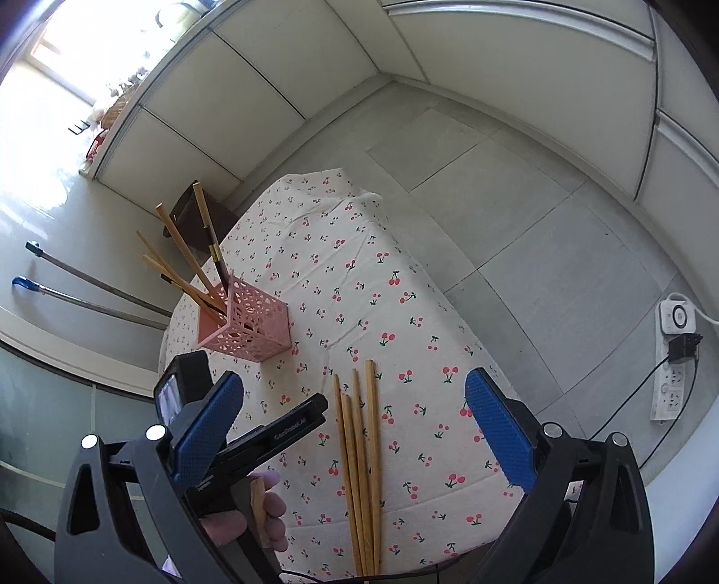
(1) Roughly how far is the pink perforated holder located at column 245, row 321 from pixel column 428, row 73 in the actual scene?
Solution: 88.8 cm.
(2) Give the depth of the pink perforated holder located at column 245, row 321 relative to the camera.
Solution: 29.0 cm.
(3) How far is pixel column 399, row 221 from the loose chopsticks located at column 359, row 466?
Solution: 56.7 cm.
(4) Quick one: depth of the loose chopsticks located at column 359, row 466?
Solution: 23.4 cm.
